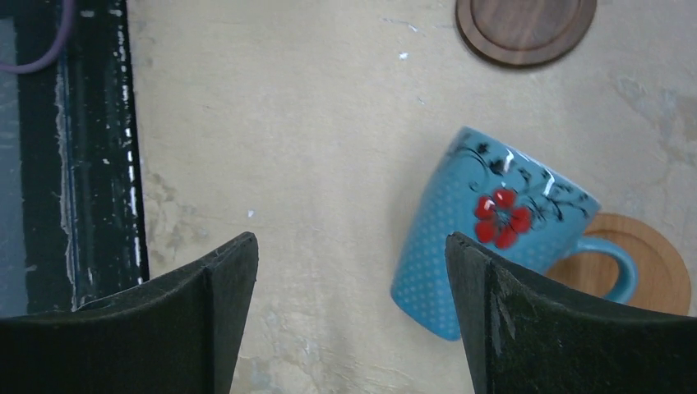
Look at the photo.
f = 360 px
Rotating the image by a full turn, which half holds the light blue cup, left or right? right
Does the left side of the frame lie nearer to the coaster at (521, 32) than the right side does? no
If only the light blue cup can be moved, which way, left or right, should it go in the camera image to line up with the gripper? left
